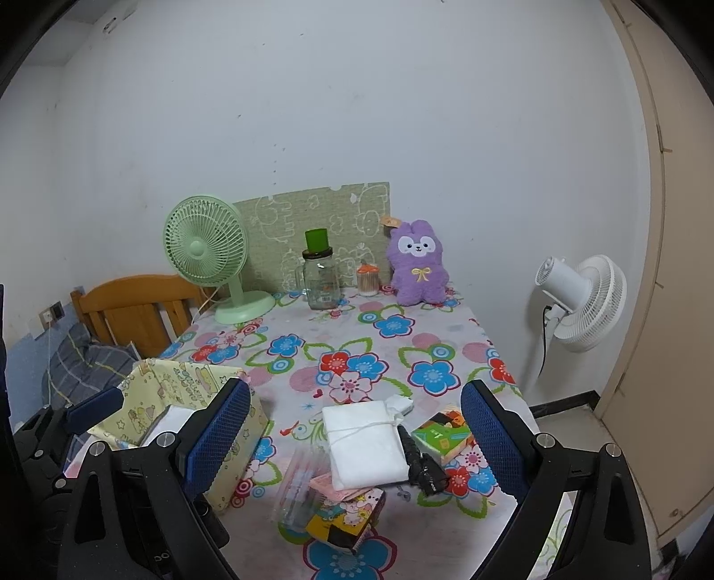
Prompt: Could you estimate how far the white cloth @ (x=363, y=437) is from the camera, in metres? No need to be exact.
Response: 0.23 metres

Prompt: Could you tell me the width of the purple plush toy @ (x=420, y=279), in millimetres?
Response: 121 millimetres

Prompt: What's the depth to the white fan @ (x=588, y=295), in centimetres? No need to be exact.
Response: 53 centimetres

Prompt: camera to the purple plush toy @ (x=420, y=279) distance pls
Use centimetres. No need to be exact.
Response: 61 centimetres

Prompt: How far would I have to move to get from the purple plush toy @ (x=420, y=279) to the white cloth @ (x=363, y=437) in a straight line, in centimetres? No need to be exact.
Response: 45 centimetres

